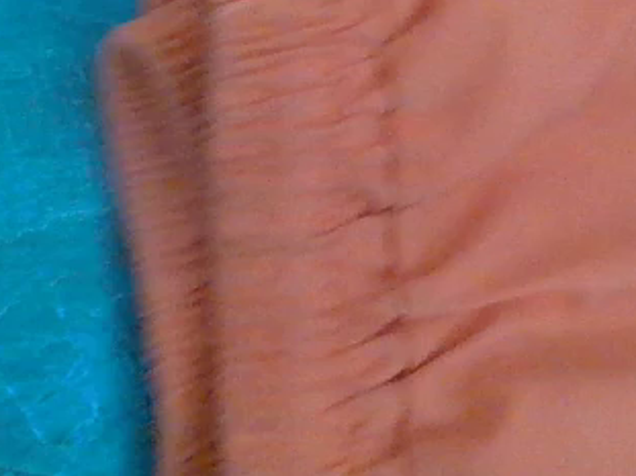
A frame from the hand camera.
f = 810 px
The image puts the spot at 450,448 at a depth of 202 millimeters.
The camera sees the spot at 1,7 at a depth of 173 millimeters.
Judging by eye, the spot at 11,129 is 173 millimeters from the camera.
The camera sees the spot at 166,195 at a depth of 180 millimeters.
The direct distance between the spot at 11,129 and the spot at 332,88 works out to 72 millimeters.
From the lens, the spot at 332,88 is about 188 millimeters away.
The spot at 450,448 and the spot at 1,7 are 147 millimeters apart.
